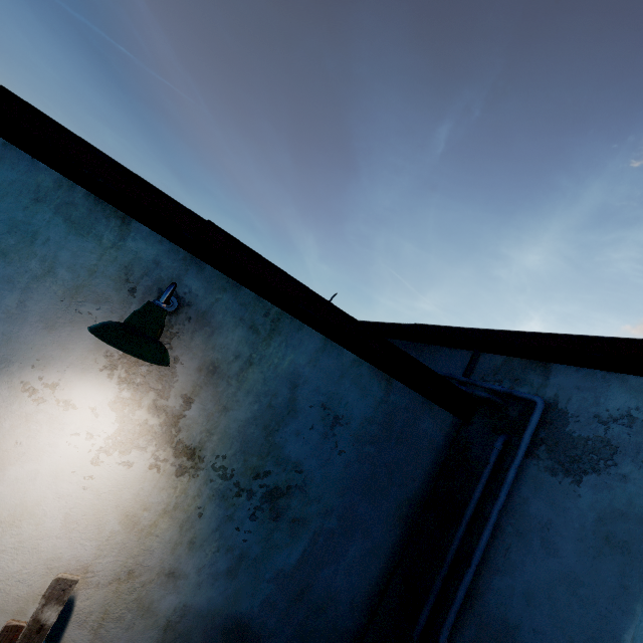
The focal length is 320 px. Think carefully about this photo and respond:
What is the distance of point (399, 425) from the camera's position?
10.1ft

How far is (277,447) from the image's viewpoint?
2.67m

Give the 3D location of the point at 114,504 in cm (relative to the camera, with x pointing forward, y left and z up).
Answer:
(227, 147, -130)

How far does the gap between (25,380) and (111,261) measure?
926 mm

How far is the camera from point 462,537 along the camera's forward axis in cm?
267

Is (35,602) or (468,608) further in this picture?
(468,608)

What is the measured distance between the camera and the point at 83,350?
218cm

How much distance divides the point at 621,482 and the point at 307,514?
89.8 inches

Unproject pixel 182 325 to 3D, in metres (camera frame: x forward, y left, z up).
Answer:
(2.39, 1.03, -0.03)

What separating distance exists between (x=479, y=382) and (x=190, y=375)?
276 centimetres

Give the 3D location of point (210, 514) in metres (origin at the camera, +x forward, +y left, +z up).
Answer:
(2.50, 0.86, -1.51)

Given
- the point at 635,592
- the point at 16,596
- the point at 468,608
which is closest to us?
the point at 635,592

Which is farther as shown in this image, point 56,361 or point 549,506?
point 549,506

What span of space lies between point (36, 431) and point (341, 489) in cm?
233

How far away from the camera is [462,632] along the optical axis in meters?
2.41

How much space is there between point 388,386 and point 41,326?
2689 mm

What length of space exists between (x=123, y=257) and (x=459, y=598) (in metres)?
3.52

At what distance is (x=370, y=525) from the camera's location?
301 centimetres

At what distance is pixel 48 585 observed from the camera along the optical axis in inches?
84.8

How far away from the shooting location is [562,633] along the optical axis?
77.9 inches

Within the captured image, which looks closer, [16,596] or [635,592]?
[635,592]

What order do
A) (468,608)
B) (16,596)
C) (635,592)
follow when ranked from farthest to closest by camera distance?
(468,608)
(16,596)
(635,592)

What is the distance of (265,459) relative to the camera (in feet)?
8.67
